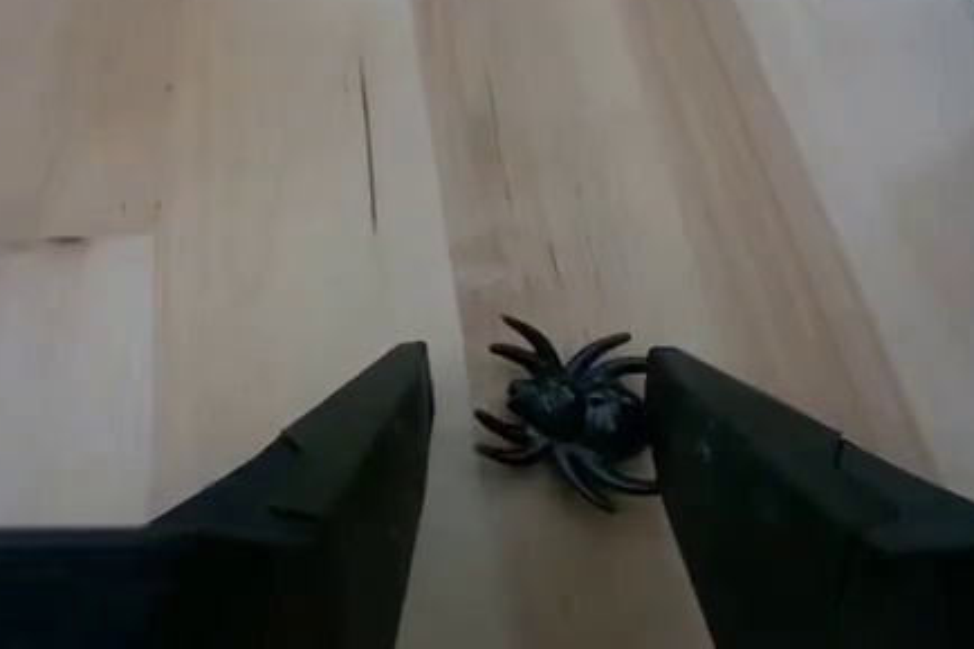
how much do we shift the wrist sideways to center the fingers on the black spider located at (568, 418)
(in millimeters) right by 4 mm
